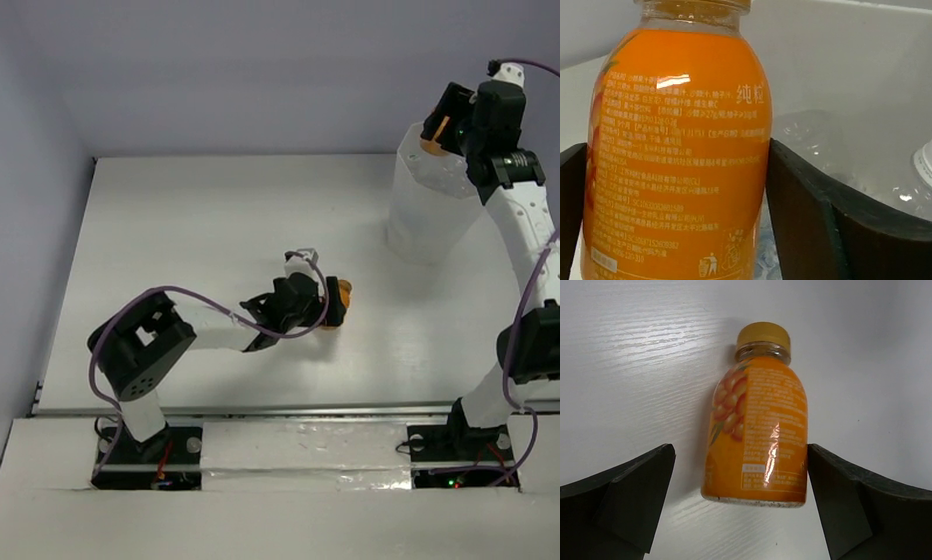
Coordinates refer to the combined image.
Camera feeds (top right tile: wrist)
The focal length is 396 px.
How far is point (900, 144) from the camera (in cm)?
23.9
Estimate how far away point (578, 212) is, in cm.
13.2
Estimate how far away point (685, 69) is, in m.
0.11
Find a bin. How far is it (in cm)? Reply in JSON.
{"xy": [888, 21], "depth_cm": 20.0}
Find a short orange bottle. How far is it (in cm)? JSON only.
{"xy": [679, 147], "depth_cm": 10.9}
